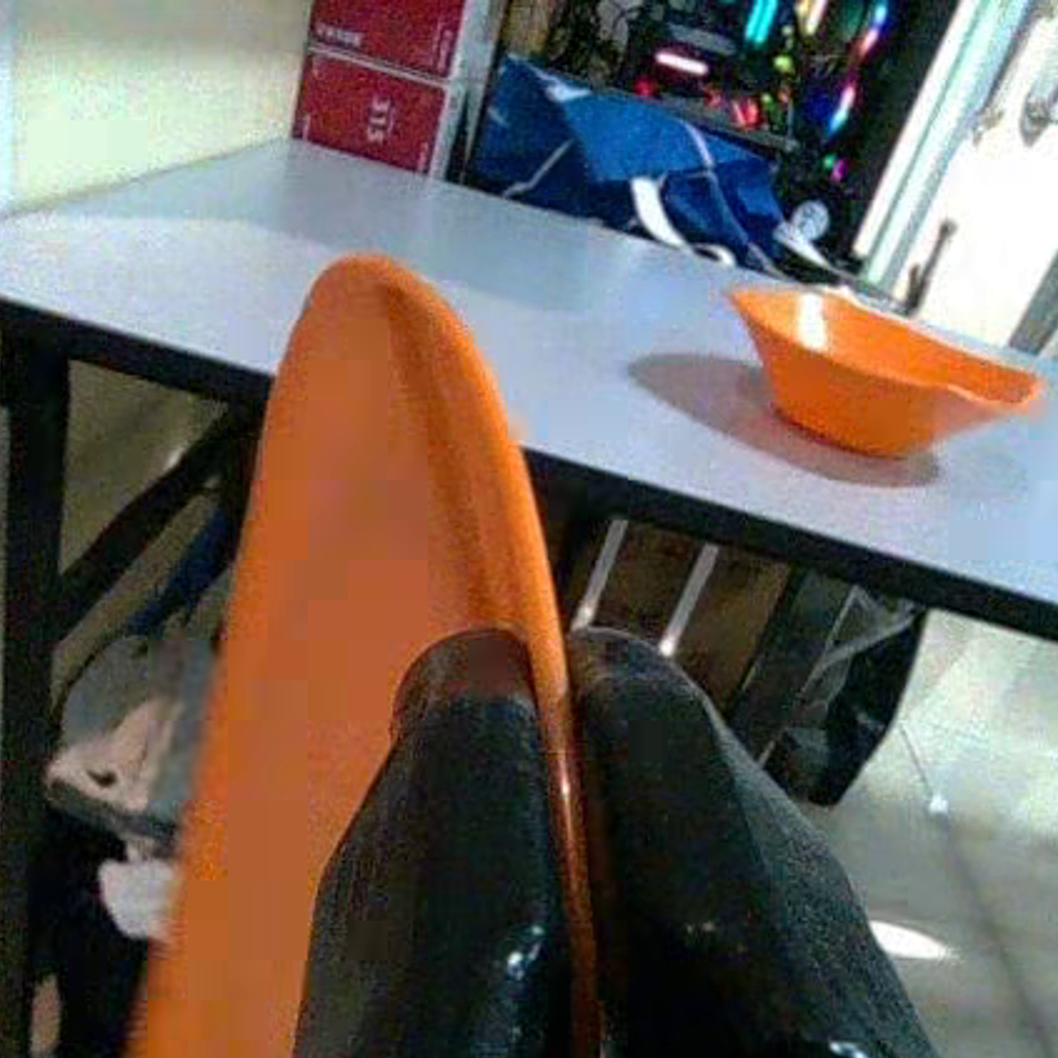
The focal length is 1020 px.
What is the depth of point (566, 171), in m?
1.139
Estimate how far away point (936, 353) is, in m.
0.670
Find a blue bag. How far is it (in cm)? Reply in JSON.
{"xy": [564, 148], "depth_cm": 113.2}
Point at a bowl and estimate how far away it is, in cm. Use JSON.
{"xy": [864, 381], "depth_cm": 55.4}
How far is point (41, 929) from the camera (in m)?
0.800
